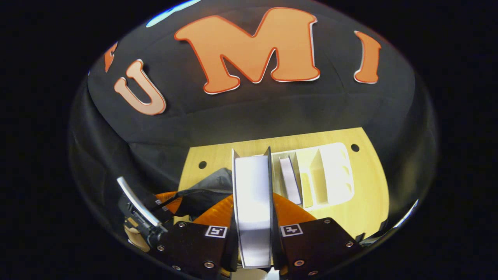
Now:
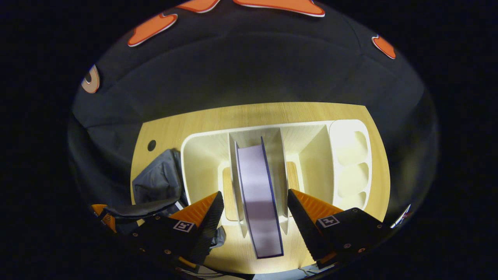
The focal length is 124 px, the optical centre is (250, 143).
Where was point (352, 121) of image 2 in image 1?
[335, 144]
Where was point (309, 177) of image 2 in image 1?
[317, 181]
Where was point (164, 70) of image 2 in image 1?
[225, 116]
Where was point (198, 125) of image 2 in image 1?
[242, 152]
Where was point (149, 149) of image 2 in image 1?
[200, 167]
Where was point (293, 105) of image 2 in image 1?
[305, 136]
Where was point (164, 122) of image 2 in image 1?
[212, 148]
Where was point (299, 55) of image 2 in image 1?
[305, 108]
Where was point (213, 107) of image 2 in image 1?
[251, 139]
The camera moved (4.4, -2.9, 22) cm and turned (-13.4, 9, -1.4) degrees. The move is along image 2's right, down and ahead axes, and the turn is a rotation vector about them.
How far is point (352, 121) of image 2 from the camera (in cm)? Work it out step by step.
In image 1: (335, 144)
Lens distortion: too large to triangulate
Depth by eye ≈ 16.6 cm
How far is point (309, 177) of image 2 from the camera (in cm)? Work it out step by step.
In image 1: (317, 181)
Lens distortion: too large to triangulate
Depth by eye ≈ 27.4 cm
